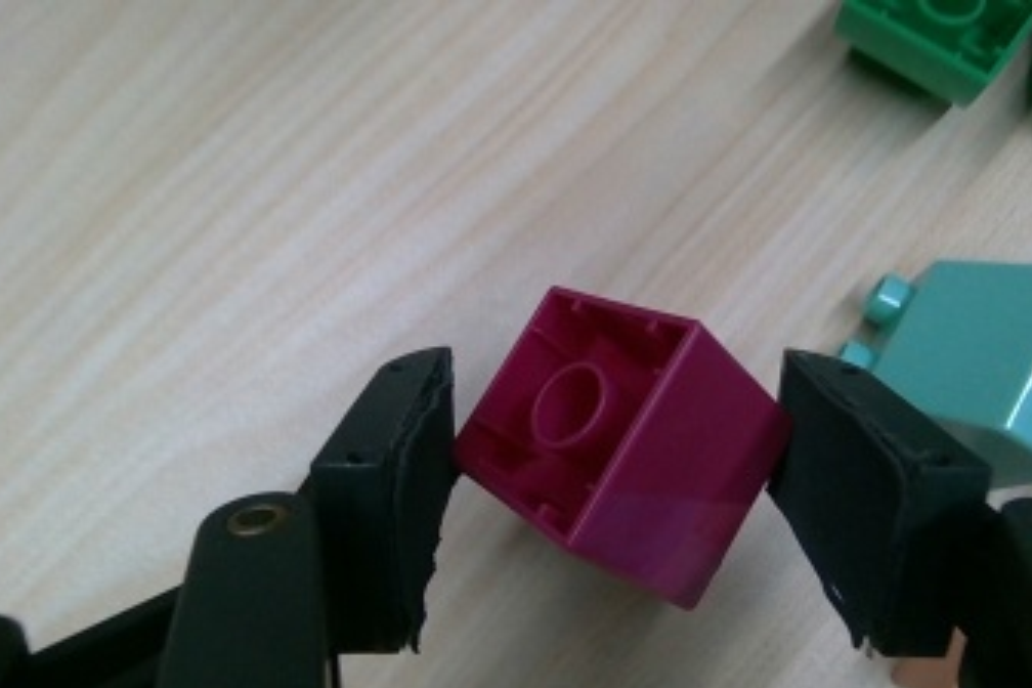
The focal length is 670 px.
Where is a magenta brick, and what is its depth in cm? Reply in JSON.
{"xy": [652, 474], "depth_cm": 8.1}
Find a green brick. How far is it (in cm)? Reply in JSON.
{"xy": [944, 41], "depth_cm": 13.1}
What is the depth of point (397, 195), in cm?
14.7
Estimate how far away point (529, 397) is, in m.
0.093
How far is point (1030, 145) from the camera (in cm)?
14.6
